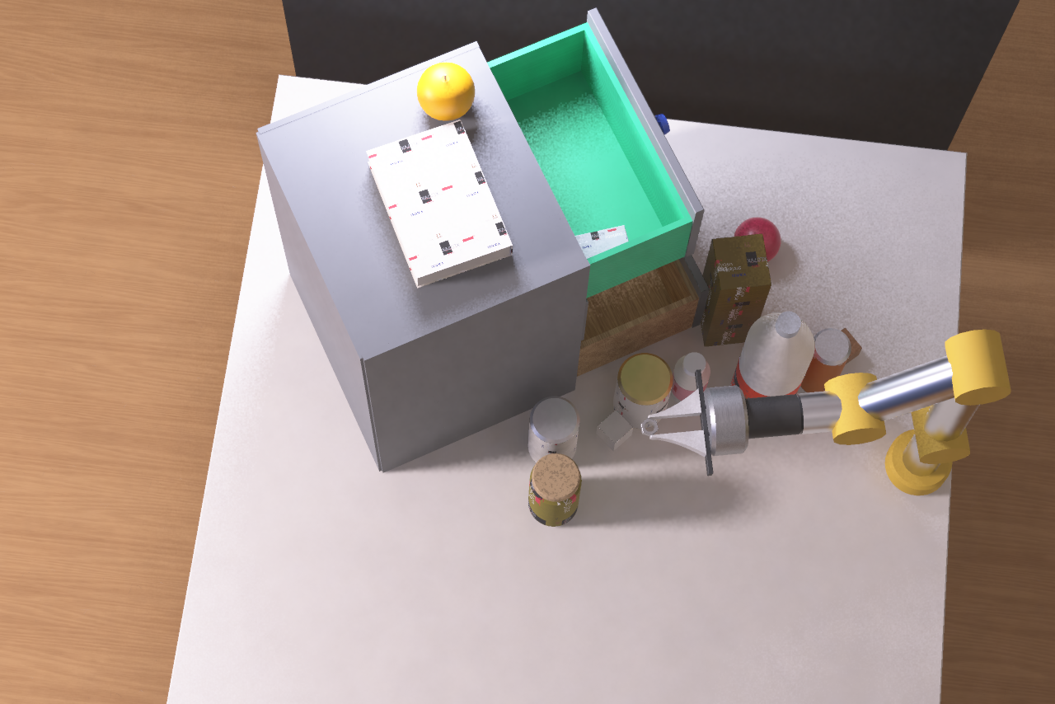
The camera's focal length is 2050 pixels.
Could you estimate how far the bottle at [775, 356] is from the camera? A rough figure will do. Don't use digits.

eight feet

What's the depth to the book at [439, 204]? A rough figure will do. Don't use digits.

eight feet

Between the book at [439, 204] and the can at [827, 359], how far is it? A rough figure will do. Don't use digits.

two feet

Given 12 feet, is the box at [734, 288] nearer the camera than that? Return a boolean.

true

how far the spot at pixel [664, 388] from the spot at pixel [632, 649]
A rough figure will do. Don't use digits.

one foot

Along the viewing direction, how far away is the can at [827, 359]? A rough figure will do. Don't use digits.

nine feet

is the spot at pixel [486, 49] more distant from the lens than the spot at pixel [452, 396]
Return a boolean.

true

